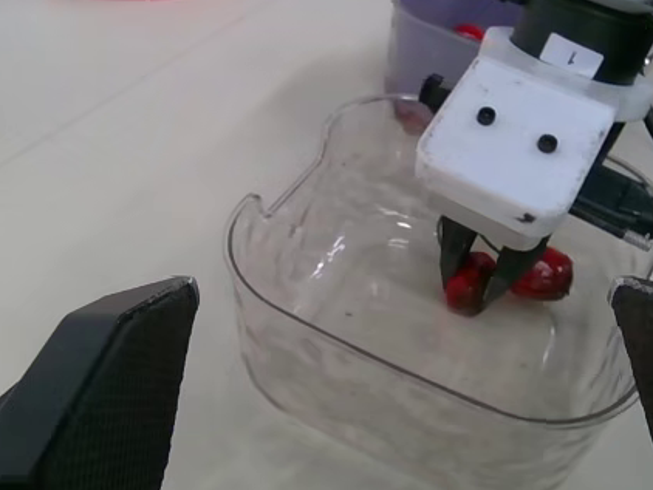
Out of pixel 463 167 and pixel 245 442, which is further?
pixel 245 442

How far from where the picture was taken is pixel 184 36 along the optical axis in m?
0.478

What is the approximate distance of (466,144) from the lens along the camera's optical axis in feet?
0.559

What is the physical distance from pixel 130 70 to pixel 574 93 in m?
0.343

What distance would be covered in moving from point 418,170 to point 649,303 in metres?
0.093

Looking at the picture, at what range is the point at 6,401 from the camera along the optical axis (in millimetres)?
63

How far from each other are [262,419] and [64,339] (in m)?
0.174

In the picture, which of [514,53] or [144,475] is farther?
[514,53]

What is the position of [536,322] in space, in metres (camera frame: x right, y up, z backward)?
(0.099, -0.036, -0.282)

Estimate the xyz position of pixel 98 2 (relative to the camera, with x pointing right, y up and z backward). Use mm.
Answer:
(-190, 202, -514)

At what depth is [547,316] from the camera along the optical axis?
28.6 cm

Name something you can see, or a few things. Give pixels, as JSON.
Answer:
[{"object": "clear bowl", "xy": [300, 328]}]

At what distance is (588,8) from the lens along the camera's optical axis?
189mm

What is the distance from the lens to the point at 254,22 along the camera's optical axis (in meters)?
0.500

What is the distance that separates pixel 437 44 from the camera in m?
0.350

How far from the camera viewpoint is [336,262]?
11.99 inches

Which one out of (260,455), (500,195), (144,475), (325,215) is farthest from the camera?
(325,215)

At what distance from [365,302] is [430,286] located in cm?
3.4
